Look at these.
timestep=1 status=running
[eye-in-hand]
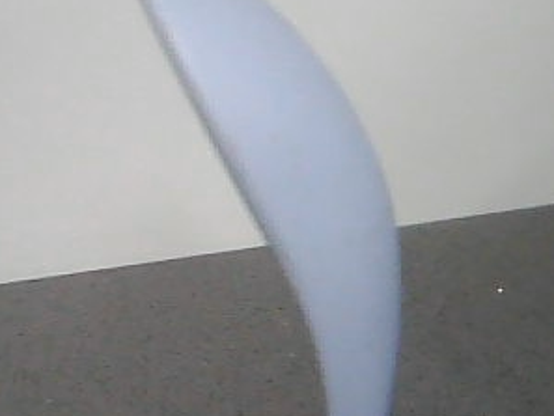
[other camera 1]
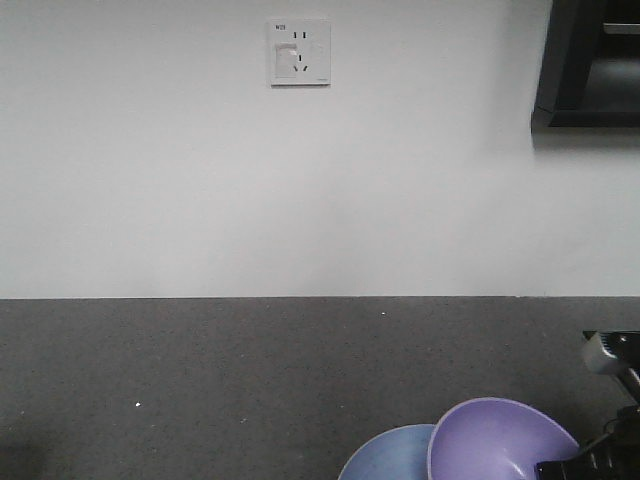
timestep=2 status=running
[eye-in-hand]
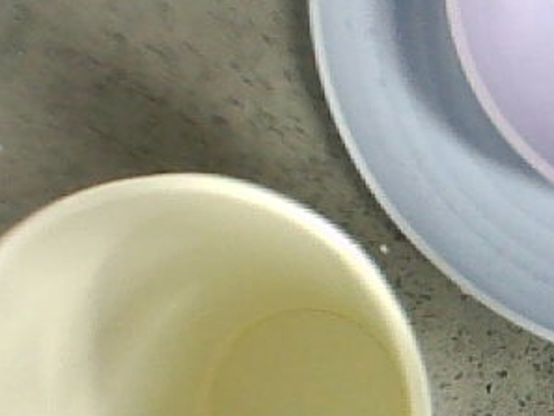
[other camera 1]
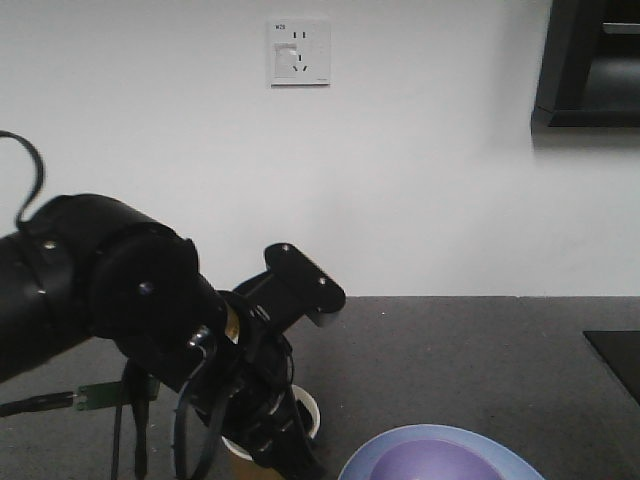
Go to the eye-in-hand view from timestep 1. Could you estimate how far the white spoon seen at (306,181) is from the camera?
approximately 9.0 centimeters
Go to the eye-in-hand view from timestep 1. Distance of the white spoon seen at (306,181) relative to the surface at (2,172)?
approximately 59.9 centimeters
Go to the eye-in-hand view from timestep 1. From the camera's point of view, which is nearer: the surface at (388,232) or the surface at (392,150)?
the surface at (388,232)
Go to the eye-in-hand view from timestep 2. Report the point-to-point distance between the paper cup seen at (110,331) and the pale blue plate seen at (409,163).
approximately 10.3 centimeters
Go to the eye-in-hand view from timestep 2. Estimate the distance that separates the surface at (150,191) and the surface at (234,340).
approximately 11.2 centimeters
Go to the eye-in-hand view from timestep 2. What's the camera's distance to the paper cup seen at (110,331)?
approximately 20.6 centimeters
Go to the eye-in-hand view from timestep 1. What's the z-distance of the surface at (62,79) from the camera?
approximately 63.9 centimeters
